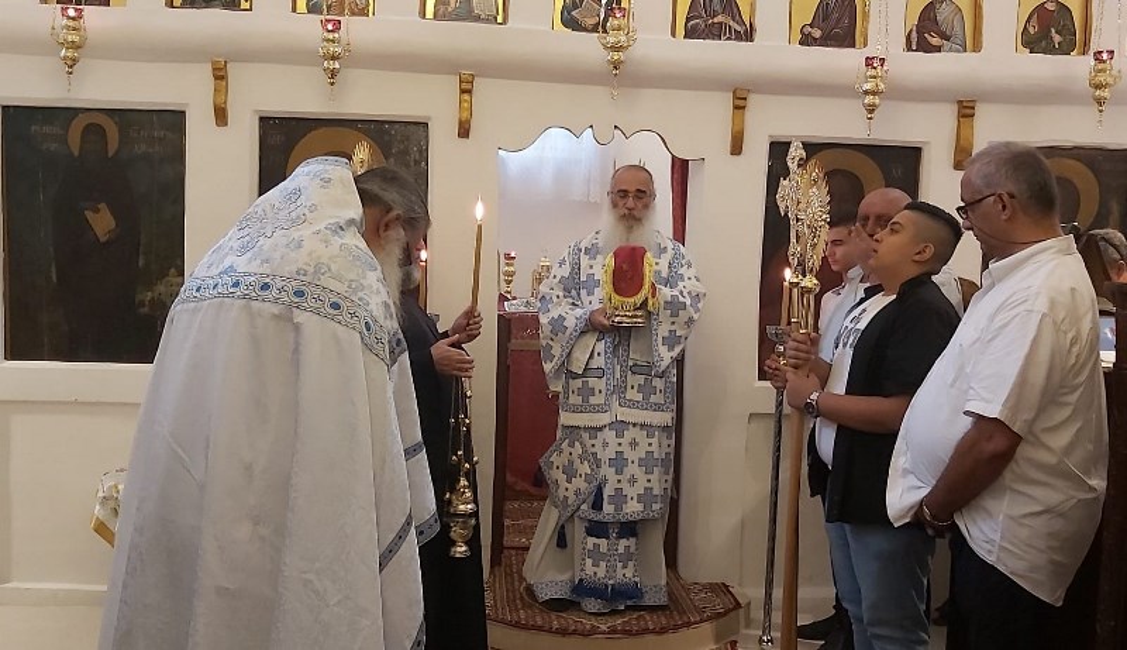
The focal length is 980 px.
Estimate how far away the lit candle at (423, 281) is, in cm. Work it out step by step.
Edge pixels: (424, 246), (423, 308)
Actual size ≈ 29.4 cm
Apparent size = √((424 - 423)² + (308 - 246)²) = 62 px
Distance from the camera = focal length · actual size / apparent size = 980 · 29.4 / 62 = 464.7 cm
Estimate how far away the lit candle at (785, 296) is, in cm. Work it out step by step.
Edge pixels: (787, 266), (783, 327)
Actual size ≈ 23.5 cm
Apparent size = √((787 - 783)² + (327 - 266)²) = 61 px
Distance from the camera = focal length · actual size / apparent size = 980 · 23.5 / 61 = 377.5 cm
